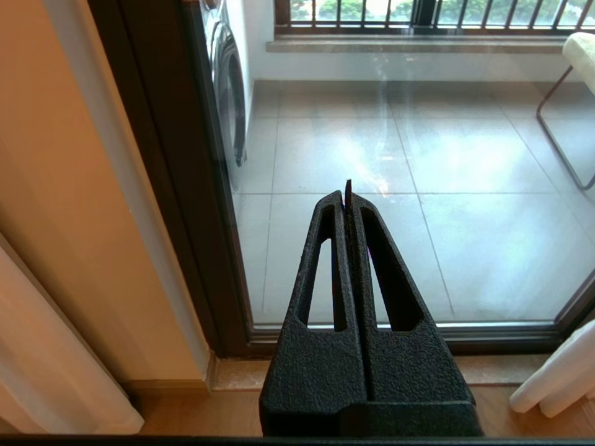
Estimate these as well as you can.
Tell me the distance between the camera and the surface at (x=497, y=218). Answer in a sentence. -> The camera is 86.8 centimeters from the surface at (x=497, y=218).
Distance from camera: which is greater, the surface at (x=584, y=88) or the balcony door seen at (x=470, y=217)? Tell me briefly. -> The balcony door seen at (x=470, y=217), I'd say.
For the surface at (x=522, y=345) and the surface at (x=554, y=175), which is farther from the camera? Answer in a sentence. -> The surface at (x=522, y=345) is the more distant one.
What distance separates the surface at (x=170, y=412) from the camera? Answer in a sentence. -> I'd estimate 106.8 centimeters.
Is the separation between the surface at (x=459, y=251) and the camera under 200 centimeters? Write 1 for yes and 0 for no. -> 1
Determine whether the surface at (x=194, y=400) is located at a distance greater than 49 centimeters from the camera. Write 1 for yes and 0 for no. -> 1
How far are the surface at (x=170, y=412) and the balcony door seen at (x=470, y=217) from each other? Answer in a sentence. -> That's roughly 90.4 centimeters.
